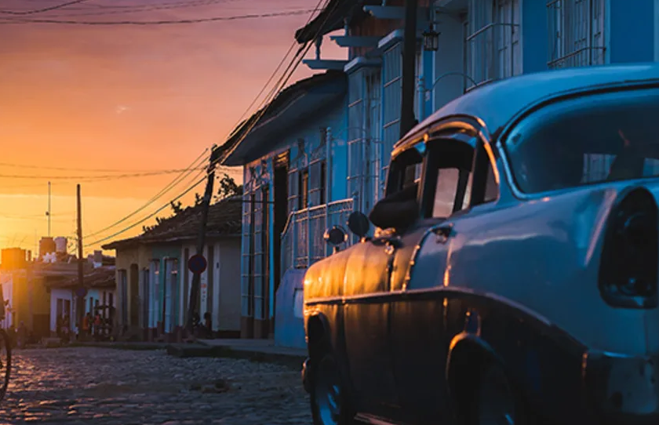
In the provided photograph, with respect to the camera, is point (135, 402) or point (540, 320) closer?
point (540, 320)

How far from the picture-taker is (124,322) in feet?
195

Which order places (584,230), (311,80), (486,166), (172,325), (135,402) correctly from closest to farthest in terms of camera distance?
1. (584,230)
2. (486,166)
3. (135,402)
4. (311,80)
5. (172,325)

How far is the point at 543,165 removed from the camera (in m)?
4.93

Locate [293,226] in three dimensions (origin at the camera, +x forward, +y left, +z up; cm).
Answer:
(2467, 68, -26)

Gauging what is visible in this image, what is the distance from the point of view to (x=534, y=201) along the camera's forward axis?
4.52m

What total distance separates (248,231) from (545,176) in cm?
3004

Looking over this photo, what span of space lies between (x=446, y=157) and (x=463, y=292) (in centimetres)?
118

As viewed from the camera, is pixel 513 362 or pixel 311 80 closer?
pixel 513 362

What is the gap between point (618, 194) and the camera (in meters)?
3.94

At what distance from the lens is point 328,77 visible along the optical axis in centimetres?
2351

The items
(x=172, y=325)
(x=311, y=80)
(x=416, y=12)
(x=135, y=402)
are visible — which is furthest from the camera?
(x=172, y=325)

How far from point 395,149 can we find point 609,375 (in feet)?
11.2

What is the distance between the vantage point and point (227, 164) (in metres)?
35.6

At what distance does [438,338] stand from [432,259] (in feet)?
1.21

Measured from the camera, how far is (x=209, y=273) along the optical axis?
147 ft

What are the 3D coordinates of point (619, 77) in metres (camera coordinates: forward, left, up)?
(5.29, -1.18, 0.55)

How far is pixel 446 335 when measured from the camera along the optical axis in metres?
5.12

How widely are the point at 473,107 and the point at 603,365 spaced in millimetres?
1937

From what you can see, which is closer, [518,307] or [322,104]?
[518,307]

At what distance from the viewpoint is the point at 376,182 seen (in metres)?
21.1

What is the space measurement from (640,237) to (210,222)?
42028 mm

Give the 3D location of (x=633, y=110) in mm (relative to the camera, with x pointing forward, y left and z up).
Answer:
(5130, -1205, 403)
